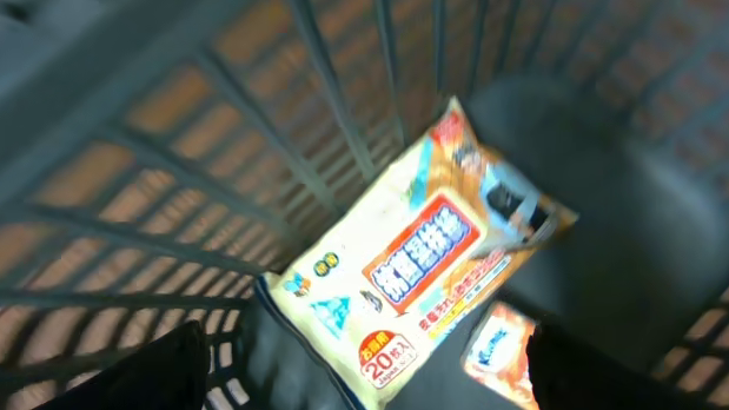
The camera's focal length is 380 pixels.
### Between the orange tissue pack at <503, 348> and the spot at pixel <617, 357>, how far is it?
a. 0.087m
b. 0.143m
a

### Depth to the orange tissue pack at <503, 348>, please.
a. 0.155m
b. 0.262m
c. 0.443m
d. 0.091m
b

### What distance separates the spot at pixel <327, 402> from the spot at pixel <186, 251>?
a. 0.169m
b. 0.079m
a

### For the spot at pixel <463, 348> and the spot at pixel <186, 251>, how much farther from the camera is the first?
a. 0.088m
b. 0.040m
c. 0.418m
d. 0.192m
a

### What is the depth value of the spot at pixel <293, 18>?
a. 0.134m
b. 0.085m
a

